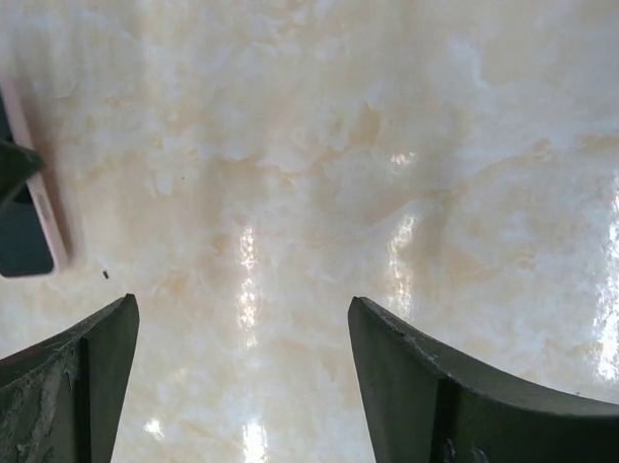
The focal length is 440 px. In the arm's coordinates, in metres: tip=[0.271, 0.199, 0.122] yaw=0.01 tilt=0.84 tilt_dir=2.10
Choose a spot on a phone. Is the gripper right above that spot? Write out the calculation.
Phone: at (22, 233)
Where the gripper would land: (341, 254)
Error right in the image ≈ -0.238 m
Error up in the image ≈ -0.002 m
Image right, in the arm's axes = (cos(yaw), sin(yaw)) = (cos(0.01), sin(0.01)) = (1.000, 0.010)
Image up, in the arm's axes = (-sin(yaw), cos(yaw)) = (-0.010, 1.000)
Move = error right × image right + error up × image up = -0.238 × (1.000, 0.010) + (-0.002) × (-0.010, 1.000) = (-0.238, -0.004) m
Goal = tip + move = (0.271, 0.199) + (-0.238, -0.004) = (0.033, 0.195) m
Distance to move = √((-0.238)² + (-0.004)²) = 0.238 m
Lined up (within 0.02 m)? 0.238 ≥ 0.02, so no
